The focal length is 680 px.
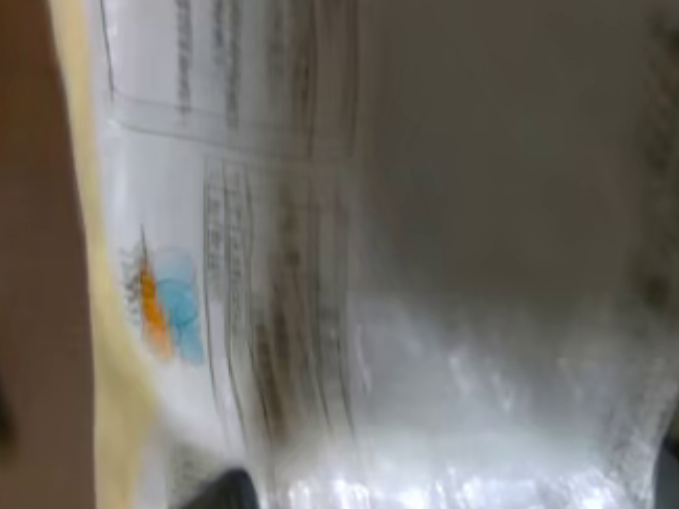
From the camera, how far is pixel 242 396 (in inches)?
4.42

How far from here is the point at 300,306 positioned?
10.3 cm

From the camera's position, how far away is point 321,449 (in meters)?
0.112

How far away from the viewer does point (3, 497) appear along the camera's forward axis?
7.18 inches

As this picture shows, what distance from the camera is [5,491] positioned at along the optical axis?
0.181 m

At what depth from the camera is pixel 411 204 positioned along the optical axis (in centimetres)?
9.6

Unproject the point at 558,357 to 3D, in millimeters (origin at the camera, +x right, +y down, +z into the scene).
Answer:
(34, 16, 101)

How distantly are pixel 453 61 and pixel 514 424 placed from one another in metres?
0.055

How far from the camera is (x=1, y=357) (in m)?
0.162

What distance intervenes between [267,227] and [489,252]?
32 mm

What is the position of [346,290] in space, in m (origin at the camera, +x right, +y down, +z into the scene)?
(0.001, 0.005, 0.101)

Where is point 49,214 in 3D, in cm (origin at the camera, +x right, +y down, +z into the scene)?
(-5.6, -0.8, 14.3)

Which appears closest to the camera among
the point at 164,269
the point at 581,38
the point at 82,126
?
the point at 581,38

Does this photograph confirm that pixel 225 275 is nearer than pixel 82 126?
Yes

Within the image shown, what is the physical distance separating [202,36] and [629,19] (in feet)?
0.186

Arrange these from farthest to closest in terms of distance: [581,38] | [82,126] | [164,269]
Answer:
[82,126] > [164,269] > [581,38]

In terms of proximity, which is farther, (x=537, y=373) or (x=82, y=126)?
(x=82, y=126)

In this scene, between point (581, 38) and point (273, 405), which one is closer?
point (581, 38)

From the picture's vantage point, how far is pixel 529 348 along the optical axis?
0.100 meters

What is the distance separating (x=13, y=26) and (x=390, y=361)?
0.292ft

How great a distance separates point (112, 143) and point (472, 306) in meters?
0.057

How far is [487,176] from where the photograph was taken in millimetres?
93
